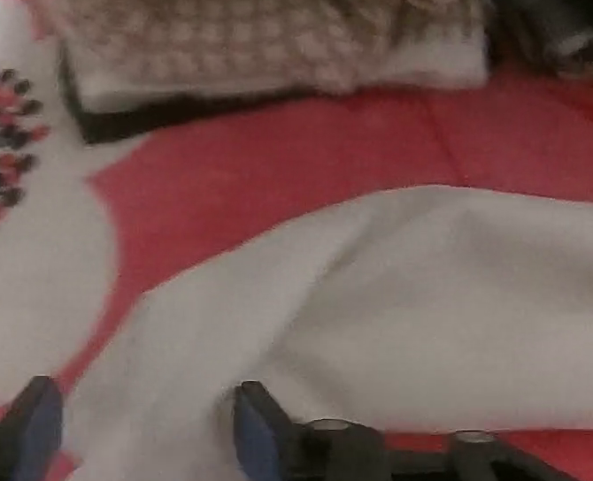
### Guess how far the surface at (x=481, y=70) is from the lens. In cm, please. Round it. Format: JSON
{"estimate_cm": 28}

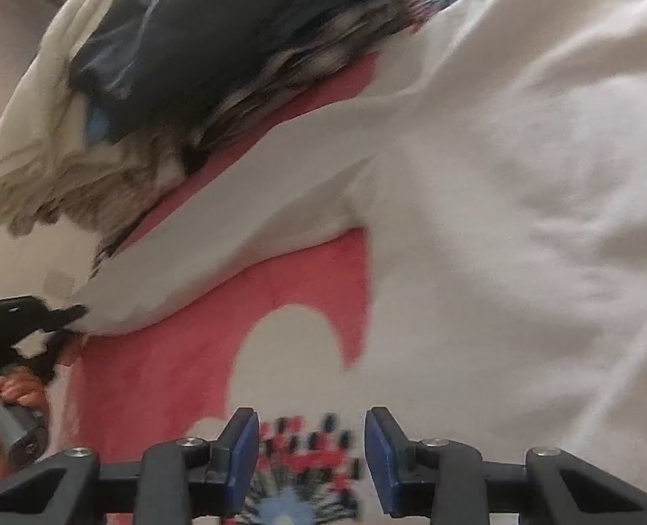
### Guess how far the surface at (x=326, y=143) is from the lens. In cm, please. Round it. Format: JSON
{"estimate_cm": 36}

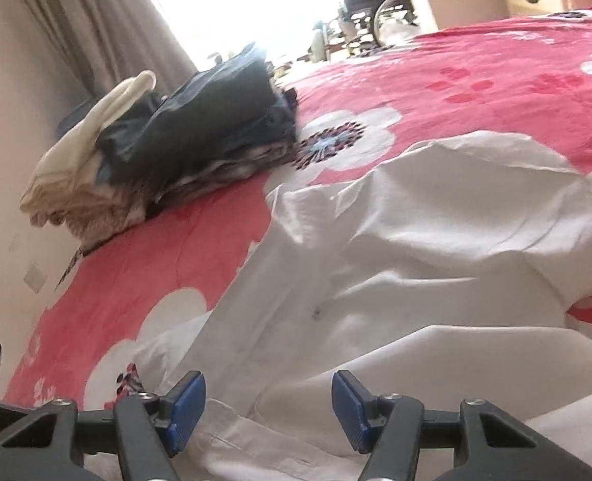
### Guess how far the surface at (x=115, y=170) is from the lens. In cm, please. Round it. Format: JSON
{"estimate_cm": 56}

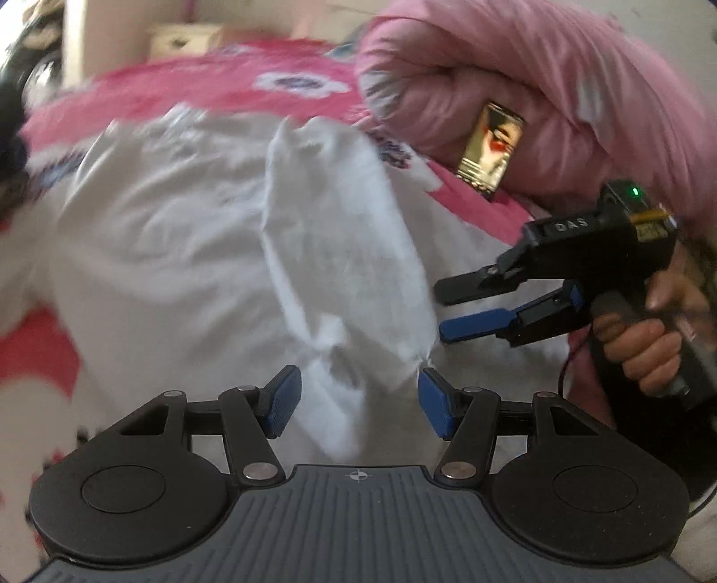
### Guess how far the surface at (x=253, y=308) is from the lens. In cm, please. Round it. Format: JSON
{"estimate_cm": 22}

